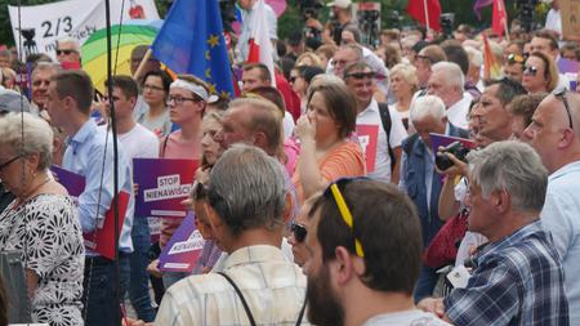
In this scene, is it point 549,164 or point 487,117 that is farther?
point 487,117

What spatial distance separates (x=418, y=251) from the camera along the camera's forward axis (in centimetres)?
323

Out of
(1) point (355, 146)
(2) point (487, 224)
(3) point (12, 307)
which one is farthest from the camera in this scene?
(1) point (355, 146)

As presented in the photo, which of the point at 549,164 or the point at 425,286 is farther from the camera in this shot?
the point at 425,286

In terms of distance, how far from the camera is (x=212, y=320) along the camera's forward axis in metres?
3.68

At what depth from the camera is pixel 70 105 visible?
8.13 metres

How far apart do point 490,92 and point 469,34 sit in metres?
17.9

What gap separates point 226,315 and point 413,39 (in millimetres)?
17538

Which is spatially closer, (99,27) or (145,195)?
(145,195)

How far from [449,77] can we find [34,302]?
478cm

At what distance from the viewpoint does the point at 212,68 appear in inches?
374

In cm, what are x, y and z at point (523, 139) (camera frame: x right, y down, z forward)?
(102, -10, 630)

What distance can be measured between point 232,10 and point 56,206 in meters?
6.86

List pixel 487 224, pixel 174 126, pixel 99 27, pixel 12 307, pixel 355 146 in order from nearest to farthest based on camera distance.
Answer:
pixel 487 224 → pixel 12 307 → pixel 355 146 → pixel 174 126 → pixel 99 27

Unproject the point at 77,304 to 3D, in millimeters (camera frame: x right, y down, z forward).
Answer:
(-929, 621, 6345)

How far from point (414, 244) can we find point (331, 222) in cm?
19

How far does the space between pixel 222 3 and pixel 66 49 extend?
1655 millimetres

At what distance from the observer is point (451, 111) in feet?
33.6

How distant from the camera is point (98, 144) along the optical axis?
7.97 meters

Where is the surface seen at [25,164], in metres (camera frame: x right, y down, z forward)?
(-1.15, 0.01, 6.27)

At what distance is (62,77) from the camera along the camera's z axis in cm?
817

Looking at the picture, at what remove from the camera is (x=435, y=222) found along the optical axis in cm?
853

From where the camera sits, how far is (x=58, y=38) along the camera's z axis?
15120mm
